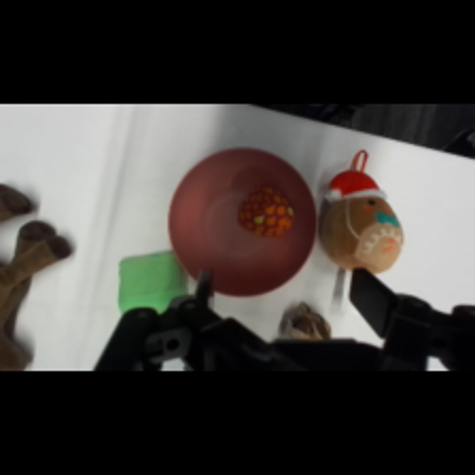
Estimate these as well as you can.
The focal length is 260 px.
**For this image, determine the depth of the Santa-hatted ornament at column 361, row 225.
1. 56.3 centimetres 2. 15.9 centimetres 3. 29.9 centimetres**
3. 29.9 centimetres

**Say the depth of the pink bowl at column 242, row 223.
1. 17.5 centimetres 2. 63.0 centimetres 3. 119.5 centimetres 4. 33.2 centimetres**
4. 33.2 centimetres

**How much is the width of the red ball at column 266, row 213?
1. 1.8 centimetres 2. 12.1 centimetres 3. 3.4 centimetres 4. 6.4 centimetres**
4. 6.4 centimetres

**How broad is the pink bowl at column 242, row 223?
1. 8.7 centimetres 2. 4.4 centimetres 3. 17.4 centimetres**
3. 17.4 centimetres

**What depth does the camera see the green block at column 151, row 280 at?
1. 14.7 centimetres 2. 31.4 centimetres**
2. 31.4 centimetres

